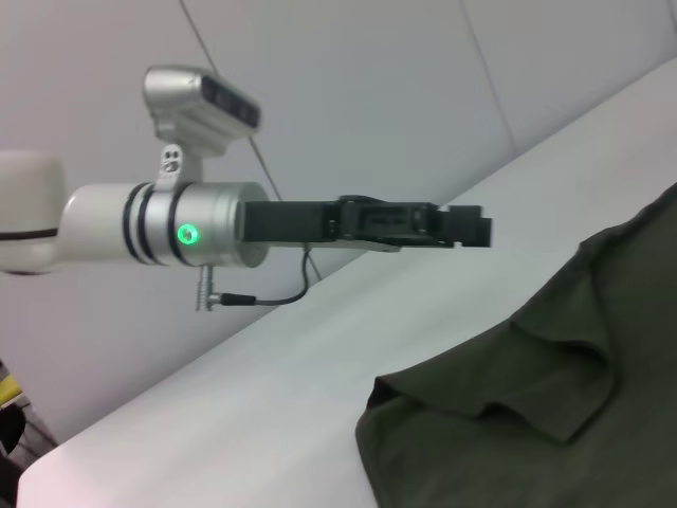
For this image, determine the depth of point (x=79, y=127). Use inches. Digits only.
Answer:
29.7
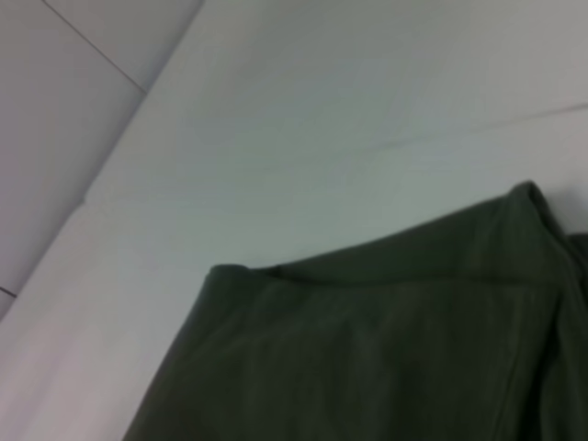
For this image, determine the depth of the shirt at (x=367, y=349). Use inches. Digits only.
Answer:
11.4
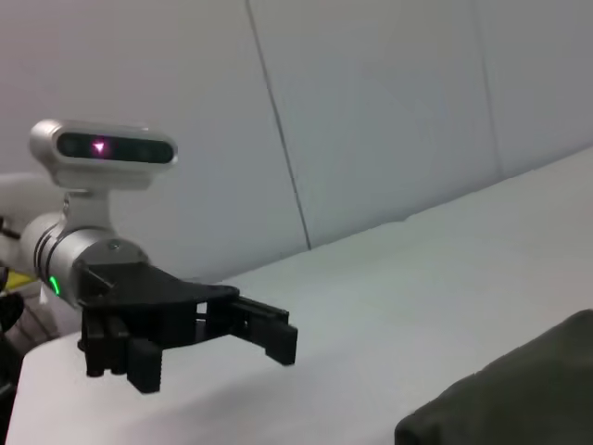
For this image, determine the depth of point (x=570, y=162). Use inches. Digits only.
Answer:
39.5
